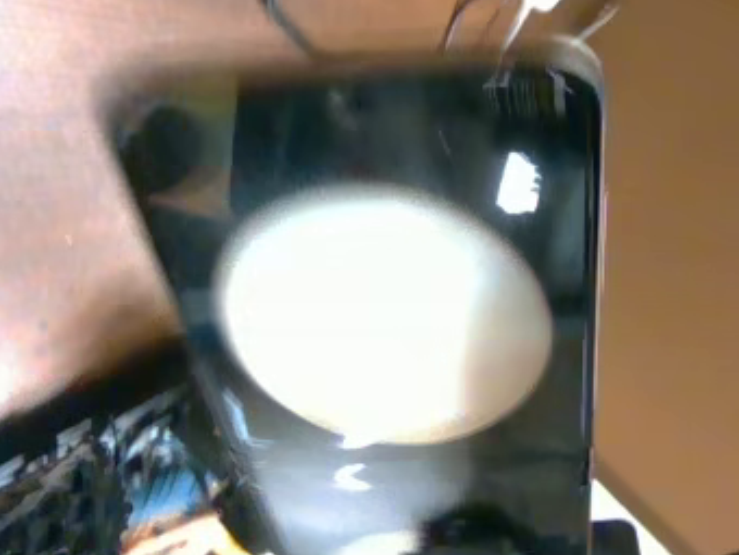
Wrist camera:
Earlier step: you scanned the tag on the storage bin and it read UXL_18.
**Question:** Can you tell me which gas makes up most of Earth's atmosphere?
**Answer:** Nitrogen

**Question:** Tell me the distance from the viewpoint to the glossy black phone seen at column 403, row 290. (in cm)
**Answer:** about 11.5 cm

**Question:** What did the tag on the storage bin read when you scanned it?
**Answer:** The tag on the storage bin read UXL_18.

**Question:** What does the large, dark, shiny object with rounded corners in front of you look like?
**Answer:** It looks like a glossy black phone.

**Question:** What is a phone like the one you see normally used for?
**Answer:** It is normally used for making calls, sending messages and running apps.

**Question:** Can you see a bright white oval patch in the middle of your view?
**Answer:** Yes, there is a bright white oval patch in the middle of the view.

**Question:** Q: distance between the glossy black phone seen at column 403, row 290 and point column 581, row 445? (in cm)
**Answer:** about 4.9 cm

